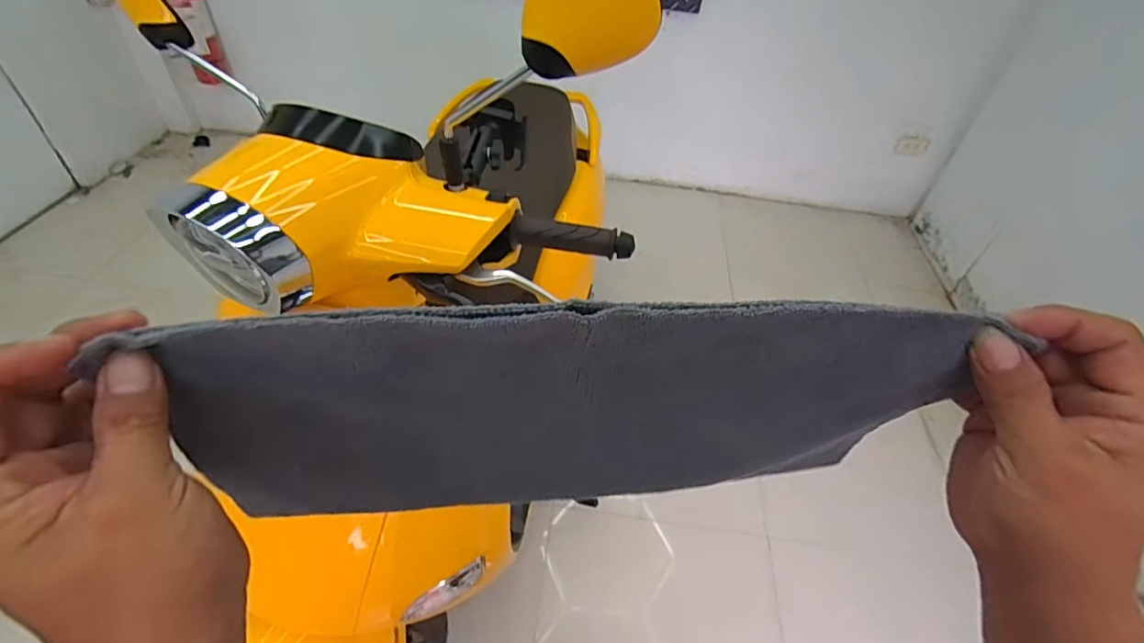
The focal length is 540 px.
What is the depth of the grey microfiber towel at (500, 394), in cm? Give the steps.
Opposite edges: (72, 376), (1013, 327)
Physical size: about 51.0 cm
Apparent size = sqrt((1013 - 72)^2 + (376 - 327)^2) = 942 px
Depth = focal length * physical size / apparent size = 540 * 51.0 / 942 = 29.2 cm
